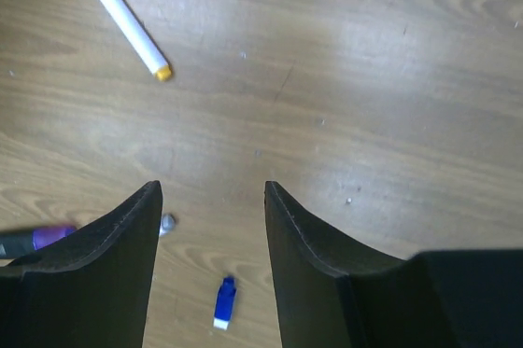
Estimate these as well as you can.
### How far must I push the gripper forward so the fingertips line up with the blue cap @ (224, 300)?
0.2 in ahead.

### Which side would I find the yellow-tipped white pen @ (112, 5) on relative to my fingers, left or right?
Left, that's it.

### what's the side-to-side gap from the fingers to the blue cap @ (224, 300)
Looks like 0.2 in to the right.

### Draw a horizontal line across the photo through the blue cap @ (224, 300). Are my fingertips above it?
Yes.

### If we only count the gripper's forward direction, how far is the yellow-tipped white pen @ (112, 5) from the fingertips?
I'd say 6.0 in.

